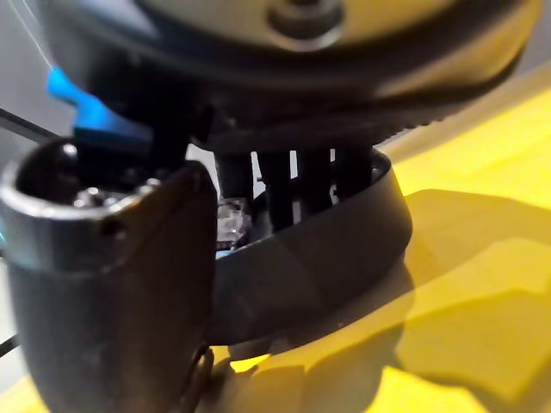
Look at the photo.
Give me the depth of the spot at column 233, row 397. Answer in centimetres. Approximately 9.9cm.
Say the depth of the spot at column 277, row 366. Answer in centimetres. Approximately 10.1cm.
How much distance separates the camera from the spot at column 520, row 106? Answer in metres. Approximately 0.205m.
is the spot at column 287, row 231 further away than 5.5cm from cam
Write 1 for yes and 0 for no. 1
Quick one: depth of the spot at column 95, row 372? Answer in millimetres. Approximately 48mm.
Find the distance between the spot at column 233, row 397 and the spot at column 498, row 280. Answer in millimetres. Approximately 101mm.
